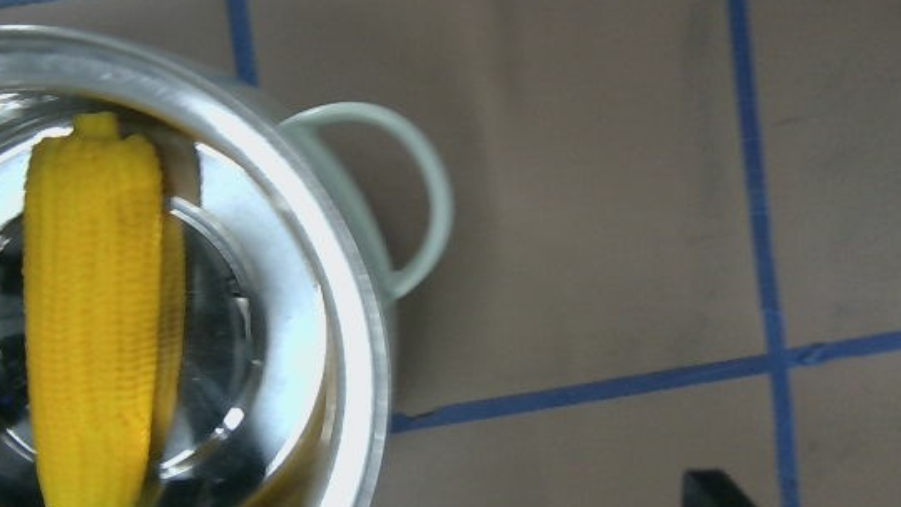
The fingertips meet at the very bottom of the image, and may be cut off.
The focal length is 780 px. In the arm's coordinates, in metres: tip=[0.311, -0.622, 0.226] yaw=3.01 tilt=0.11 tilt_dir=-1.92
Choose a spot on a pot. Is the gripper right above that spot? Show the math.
Pot: at (296, 285)
Going straight down, the gripper lands at: (400, 329)
Gap right in the image ~ -0.046 m
Gap up in the image ~ 0.028 m
Image right, in the arm's axes = (cos(yaw), sin(yaw)) = (cos(3.01), sin(3.01)) = (-0.991, 0.131)
Image up, in the arm's axes = (-sin(yaw), cos(yaw)) = (-0.131, -0.991)
Move = gap right * image right + gap up * image up = -0.046 * (-0.991, 0.131) + 0.028 * (-0.131, -0.991) = (0.042, -0.034) m
Target = tip + move = (0.311, -0.622) + (0.042, -0.034) = (0.353, -0.656) m
Length of the move = sqrt(0.042**2 + (-0.034)**2) = 0.054 m
Lined up (within 0.02 m)? 0.054 >= 0.02, so no
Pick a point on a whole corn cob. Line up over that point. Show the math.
Whole corn cob: at (102, 255)
Going straight down, the gripper lands at: (400, 329)
Gap right in the image ~ -0.115 m
Gap up in the image ~ 0.044 m
Image right, in the arm's axes = (cos(yaw), sin(yaw)) = (cos(3.01), sin(3.01)) = (-0.991, 0.131)
Image up, in the arm's axes = (-sin(yaw), cos(yaw)) = (-0.131, -0.991)
Move = gap right * image right + gap up * image up = -0.115 * (-0.991, 0.131) + 0.044 * (-0.131, -0.991) = (0.108, -0.059) m
Target = tip + move = (0.311, -0.622) + (0.108, -0.059) = (0.419, -0.681) m
Length of the move = sqrt(0.108**2 + (-0.059)**2) = 0.123 m
Lined up already (within 0.02 m)? 0.123 >= 0.02, so no
